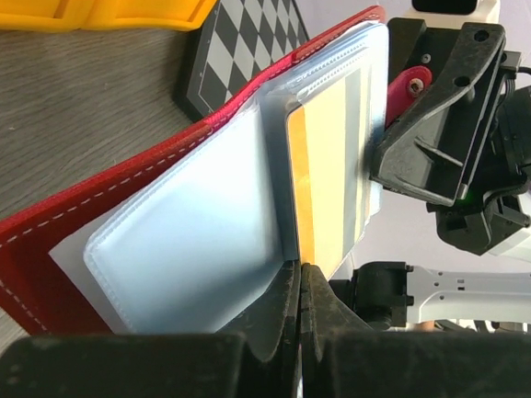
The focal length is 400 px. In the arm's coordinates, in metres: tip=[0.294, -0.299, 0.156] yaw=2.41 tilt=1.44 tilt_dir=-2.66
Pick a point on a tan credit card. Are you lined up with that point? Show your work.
Tan credit card: at (328, 123)
Going straight down, the gripper lands at: (28, 286)
Gap right in the picture: about -0.026 m (as if seen from straight overhead; perspective puts the point's pixel right of the landing spot)
Gap up in the picture: about 0.042 m
Picture right, in the arm's axes = (cos(yaw), sin(yaw)) = (cos(2.41), sin(2.41)) = (-0.744, 0.668)
Picture up, in the arm's axes = (-sin(yaw), cos(yaw)) = (-0.668, -0.744)
Move = gap right * picture right + gap up * picture up = -0.026 * (-0.744, 0.668) + 0.042 * (-0.668, -0.744) = (-0.009, -0.049) m
Goal = tip + move = (0.294, -0.299) + (-0.009, -0.049) = (0.285, -0.348) m
Distance to move = sqrt((-0.009)^2 + (-0.049)^2) = 0.050 m
Lined up (within 0.02 m)? 0.050 >= 0.02, so no
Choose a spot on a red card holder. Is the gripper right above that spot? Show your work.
Red card holder: at (5, 261)
Going straight down, the gripper lands at: (28, 286)
Gap right in the picture: about -0.087 m
Gap up in the picture: about -0.014 m (as if seen from straight overhead; perspective puts the point's pixel above the landing spot)
Picture right, in the arm's axes = (cos(yaw), sin(yaw)) = (cos(2.41), sin(2.41)) = (-0.744, 0.668)
Picture up, in the arm's axes = (-sin(yaw), cos(yaw)) = (-0.668, -0.744)
Move = gap right * picture right + gap up * picture up = -0.087 * (-0.744, 0.668) + (-0.014) * (-0.668, -0.744) = (0.074, -0.048) m
Goal = tip + move = (0.294, -0.299) + (0.074, -0.048) = (0.368, -0.347) m
Distance to move = sqrt(0.074^2 + (-0.048)^2) = 0.088 m
Lined up (within 0.02 m)? 0.088 >= 0.02, so no
